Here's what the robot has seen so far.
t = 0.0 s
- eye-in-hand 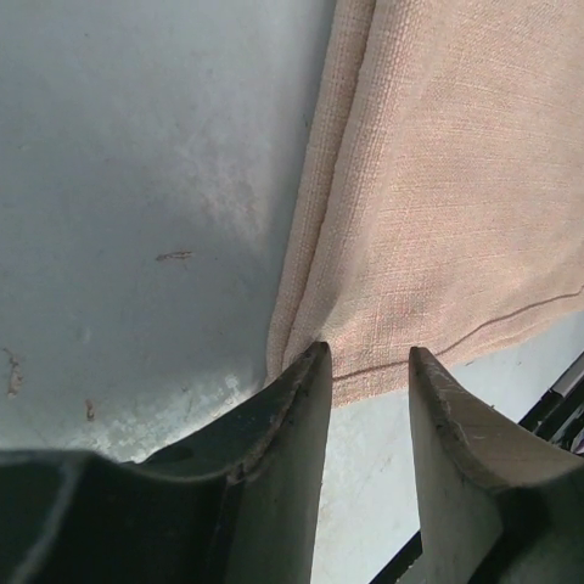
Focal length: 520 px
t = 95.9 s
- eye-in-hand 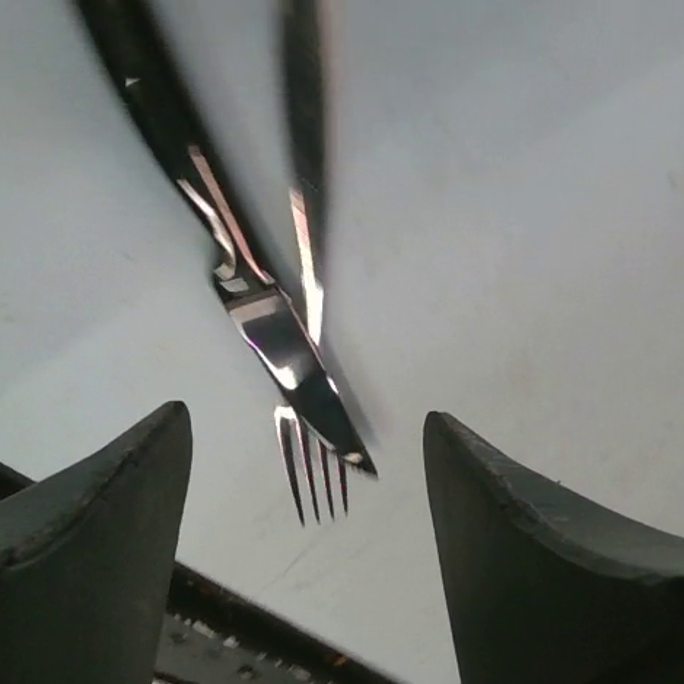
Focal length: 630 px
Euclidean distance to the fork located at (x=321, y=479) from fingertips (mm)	125
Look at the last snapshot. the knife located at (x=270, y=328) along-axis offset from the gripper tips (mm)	56
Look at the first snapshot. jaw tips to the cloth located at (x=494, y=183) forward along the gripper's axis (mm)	58
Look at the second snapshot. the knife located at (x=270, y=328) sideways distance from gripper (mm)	left by 11
